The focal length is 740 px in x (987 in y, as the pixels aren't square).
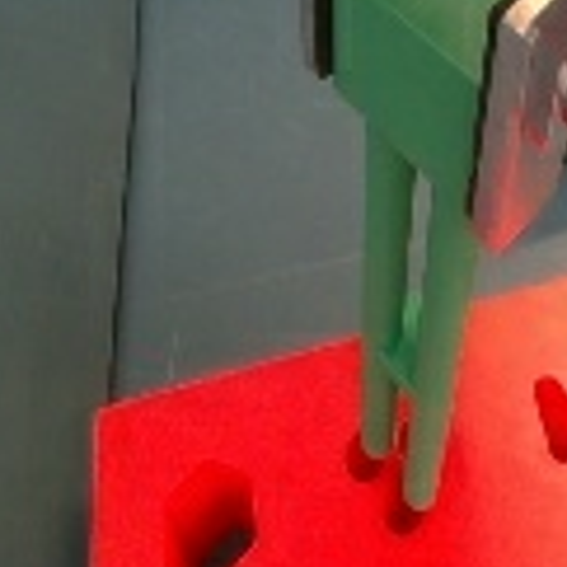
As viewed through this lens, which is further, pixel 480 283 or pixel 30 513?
pixel 480 283

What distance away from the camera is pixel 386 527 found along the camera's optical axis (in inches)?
9.90

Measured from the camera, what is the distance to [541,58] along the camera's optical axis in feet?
0.348

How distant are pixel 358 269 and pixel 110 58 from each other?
0.178 m

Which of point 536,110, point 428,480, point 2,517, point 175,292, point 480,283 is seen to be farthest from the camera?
point 175,292

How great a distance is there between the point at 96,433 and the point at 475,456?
0.141 m

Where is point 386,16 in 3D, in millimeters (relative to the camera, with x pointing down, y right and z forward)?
(-37, 19, 133)

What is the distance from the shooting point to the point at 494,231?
0.419 feet

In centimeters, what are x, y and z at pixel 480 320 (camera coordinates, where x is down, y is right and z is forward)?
(1.1, 7.6, 27.8)

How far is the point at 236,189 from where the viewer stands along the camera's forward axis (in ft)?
1.296

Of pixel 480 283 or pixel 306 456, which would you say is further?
pixel 480 283

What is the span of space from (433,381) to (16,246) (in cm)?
21.8

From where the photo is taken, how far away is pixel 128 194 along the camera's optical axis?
40.6 centimetres

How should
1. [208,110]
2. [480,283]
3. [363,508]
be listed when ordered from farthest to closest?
[208,110] > [480,283] > [363,508]

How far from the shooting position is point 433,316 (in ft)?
0.576

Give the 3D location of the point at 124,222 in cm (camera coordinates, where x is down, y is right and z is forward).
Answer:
(-2.4, -8.2, 39.7)

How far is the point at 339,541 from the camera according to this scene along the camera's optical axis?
0.250 m

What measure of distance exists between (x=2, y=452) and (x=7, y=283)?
0.191 feet

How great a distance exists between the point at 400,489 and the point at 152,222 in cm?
19.1

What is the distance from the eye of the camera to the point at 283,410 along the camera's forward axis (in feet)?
0.905

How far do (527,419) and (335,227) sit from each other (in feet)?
0.472

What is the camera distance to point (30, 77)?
38.5 centimetres

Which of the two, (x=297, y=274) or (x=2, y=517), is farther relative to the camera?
(x=297, y=274)
